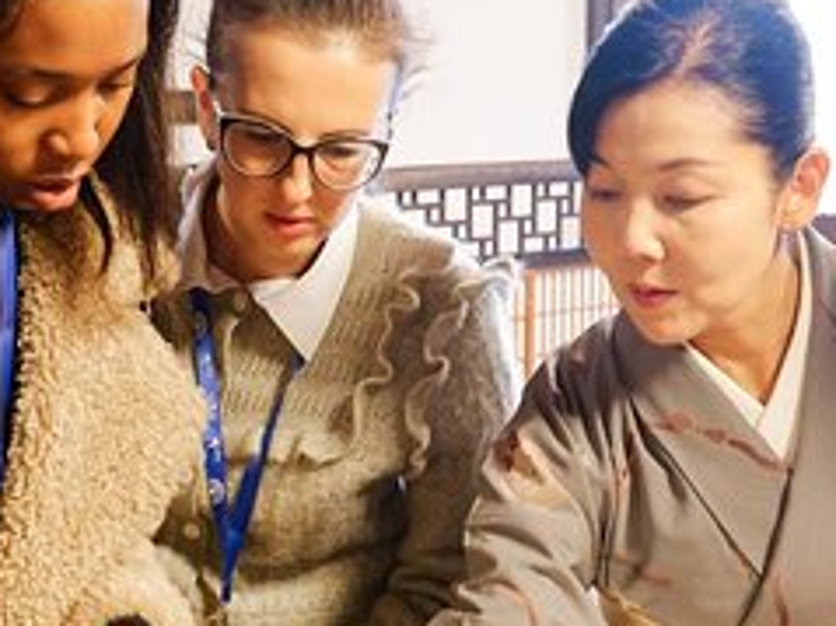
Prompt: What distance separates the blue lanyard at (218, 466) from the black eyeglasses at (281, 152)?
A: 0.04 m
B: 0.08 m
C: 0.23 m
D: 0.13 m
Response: C

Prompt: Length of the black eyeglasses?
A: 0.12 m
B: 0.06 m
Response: A

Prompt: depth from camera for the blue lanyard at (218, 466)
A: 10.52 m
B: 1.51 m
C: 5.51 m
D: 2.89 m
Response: B

